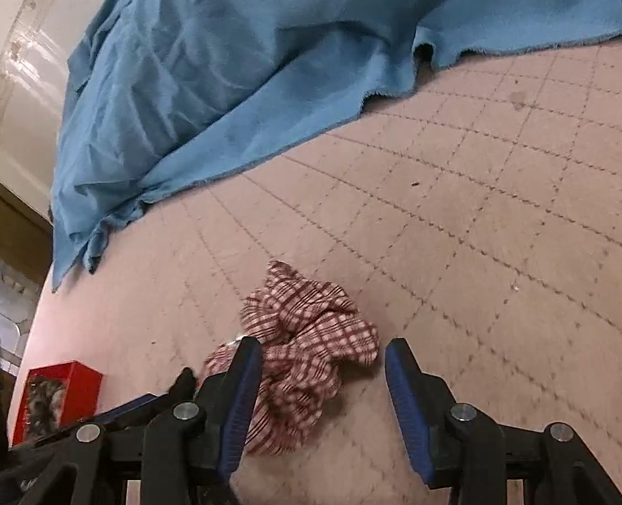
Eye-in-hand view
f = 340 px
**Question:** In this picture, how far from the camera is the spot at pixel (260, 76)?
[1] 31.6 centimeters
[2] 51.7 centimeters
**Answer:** [1] 31.6 centimeters

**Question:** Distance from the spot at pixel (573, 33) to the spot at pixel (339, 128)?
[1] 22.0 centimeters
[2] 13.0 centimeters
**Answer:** [1] 22.0 centimeters

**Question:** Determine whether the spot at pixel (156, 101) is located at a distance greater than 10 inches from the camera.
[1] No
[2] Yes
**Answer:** [2] Yes

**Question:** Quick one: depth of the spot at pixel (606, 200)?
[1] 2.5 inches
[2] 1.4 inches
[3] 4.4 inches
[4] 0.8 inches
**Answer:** [3] 4.4 inches

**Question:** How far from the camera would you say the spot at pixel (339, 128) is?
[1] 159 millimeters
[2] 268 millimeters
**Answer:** [2] 268 millimeters

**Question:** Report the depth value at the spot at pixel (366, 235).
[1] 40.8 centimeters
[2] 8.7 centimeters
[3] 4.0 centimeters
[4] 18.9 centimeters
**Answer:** [4] 18.9 centimeters

